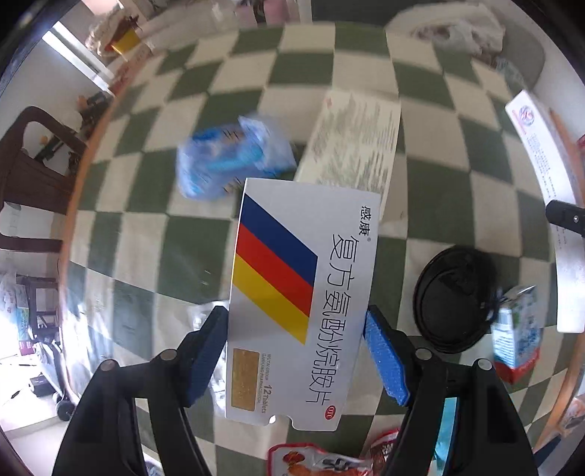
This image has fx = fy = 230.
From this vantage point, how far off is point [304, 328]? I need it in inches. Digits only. 4.2
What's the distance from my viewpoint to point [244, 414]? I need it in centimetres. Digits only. 9.7
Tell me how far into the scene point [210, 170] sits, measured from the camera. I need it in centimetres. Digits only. 36.7
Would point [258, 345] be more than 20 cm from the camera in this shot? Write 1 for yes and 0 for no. 0
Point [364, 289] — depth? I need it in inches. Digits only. 4.2
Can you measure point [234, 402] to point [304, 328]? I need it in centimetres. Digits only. 6.0
